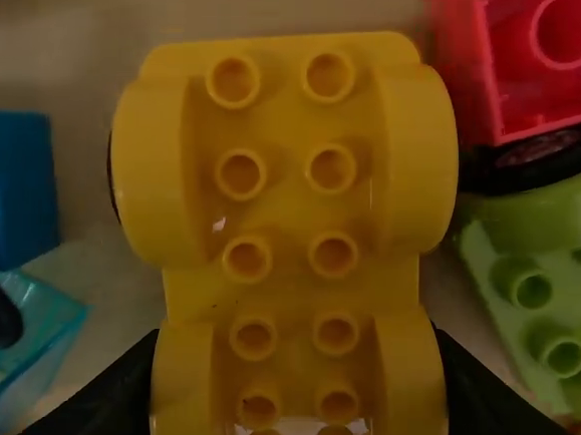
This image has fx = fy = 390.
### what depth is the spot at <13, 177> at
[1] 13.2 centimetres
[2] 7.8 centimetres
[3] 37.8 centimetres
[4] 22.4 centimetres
2

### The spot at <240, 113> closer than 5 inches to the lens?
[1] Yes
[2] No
1

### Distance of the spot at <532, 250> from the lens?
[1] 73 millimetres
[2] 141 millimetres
1

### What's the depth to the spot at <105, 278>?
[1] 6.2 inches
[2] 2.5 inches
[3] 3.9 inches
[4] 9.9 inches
3

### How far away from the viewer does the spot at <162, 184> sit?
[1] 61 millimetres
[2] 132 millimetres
1

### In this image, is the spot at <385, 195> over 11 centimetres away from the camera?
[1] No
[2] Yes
1

